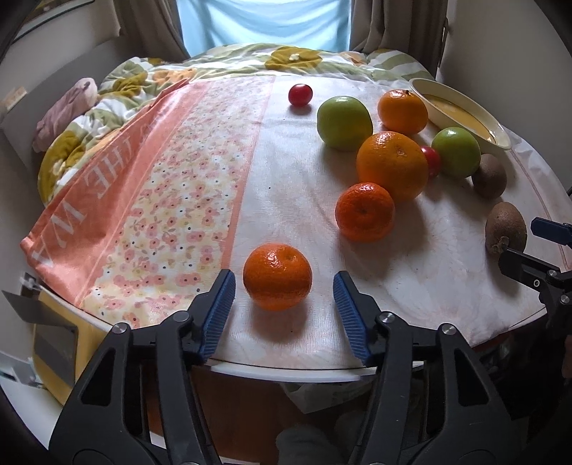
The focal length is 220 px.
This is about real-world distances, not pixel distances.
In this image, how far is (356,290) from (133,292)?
141 mm

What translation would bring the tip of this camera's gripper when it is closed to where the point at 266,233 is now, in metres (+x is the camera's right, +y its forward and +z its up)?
(-0.012, 0.020, 0.025)

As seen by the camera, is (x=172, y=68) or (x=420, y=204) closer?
(x=420, y=204)

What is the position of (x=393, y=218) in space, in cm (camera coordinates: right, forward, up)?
(7.0, 12.9, 0.0)

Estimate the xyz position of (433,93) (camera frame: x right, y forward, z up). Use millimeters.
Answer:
(274, 287, 232)

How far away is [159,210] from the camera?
6.47 inches

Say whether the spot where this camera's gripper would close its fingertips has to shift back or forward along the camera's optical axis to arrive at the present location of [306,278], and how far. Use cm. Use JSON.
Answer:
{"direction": "back", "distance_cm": 2.5}

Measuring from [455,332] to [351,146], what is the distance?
0.166 m

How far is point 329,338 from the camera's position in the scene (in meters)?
0.106

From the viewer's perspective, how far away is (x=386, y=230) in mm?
128

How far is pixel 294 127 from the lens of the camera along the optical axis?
22.2 centimetres

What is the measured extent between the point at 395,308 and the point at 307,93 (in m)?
0.247

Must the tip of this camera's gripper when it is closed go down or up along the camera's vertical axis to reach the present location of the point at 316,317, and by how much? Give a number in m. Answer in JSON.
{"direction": "down", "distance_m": 0.021}

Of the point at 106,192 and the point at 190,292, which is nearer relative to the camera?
the point at 190,292

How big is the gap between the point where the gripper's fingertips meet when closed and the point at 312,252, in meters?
0.025

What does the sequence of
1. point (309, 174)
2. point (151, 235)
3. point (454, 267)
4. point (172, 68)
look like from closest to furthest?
1. point (454, 267)
2. point (151, 235)
3. point (309, 174)
4. point (172, 68)

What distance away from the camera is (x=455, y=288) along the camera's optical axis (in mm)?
117

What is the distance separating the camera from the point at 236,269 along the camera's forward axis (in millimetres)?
135

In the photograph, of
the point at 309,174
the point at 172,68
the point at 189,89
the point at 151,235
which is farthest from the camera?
the point at 172,68

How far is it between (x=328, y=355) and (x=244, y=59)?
3.709 ft

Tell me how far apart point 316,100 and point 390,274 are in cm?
23.7

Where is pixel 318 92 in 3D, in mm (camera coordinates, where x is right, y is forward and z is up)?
(49, 278, 181)

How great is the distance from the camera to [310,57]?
754 millimetres

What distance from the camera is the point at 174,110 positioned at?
0.876 feet

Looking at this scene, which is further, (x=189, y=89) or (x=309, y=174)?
(x=189, y=89)

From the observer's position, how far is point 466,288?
11.5cm

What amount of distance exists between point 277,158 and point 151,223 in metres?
0.124
